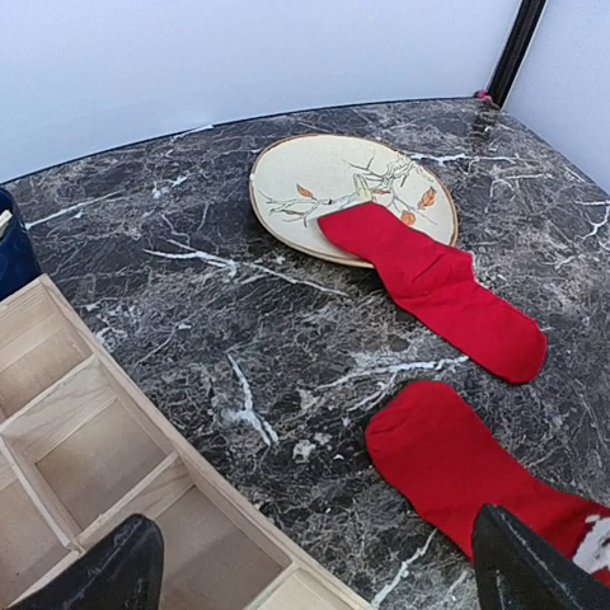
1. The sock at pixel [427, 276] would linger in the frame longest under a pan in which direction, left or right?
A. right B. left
A. right
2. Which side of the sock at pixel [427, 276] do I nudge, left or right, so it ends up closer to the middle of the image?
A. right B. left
A. right
